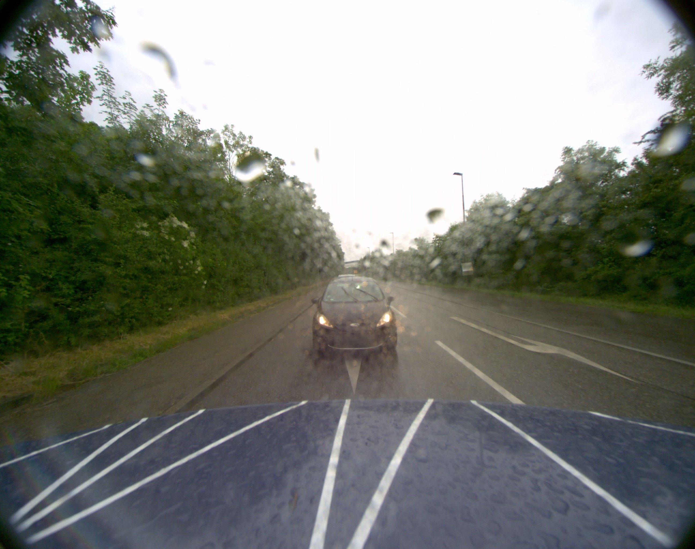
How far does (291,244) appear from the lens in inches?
845

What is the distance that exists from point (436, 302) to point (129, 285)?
1210 centimetres

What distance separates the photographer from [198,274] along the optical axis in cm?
824

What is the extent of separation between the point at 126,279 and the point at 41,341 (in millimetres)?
1717

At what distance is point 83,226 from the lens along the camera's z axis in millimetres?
6224

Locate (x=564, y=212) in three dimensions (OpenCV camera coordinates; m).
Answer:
(10.97, -3.27, 12.40)

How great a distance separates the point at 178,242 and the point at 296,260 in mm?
22226

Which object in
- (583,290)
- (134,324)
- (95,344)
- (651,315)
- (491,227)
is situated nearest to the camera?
(95,344)

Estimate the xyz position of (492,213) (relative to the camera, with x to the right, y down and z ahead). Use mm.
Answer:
(10491, -4647, 17832)

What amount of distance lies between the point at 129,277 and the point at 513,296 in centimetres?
1694

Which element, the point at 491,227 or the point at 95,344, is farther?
the point at 491,227

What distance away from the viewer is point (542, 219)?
16.2 meters

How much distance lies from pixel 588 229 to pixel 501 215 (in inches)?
236

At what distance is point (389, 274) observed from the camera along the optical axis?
61.0 meters

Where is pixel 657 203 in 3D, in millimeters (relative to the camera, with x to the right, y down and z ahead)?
(12490, -2980, 9869)

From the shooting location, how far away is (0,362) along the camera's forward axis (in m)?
3.78

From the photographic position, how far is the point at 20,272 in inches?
165

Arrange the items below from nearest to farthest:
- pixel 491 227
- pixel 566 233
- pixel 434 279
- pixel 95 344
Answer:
pixel 95 344 < pixel 566 233 < pixel 491 227 < pixel 434 279

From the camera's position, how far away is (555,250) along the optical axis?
14.3 meters

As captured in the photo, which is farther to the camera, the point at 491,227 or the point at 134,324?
the point at 491,227

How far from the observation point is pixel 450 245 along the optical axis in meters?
25.8

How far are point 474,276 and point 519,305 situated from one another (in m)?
11.3

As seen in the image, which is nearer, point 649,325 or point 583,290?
point 649,325
